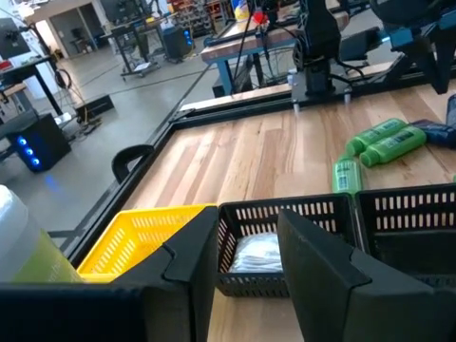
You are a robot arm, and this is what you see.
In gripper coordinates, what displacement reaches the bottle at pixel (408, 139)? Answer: Right 25.7 cm, down 4.8 cm, forward 33.4 cm.
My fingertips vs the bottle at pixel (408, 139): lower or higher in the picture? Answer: Lower.
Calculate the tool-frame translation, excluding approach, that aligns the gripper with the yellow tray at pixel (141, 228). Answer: Left 12.4 cm, down 16.2 cm.
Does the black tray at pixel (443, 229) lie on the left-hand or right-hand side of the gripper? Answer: Right.
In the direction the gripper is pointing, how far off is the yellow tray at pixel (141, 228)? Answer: 27.9 cm.
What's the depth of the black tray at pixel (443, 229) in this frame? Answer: 31.9 cm.
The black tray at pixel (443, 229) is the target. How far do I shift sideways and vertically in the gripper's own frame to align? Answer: Right 22.1 cm, down 10.8 cm.
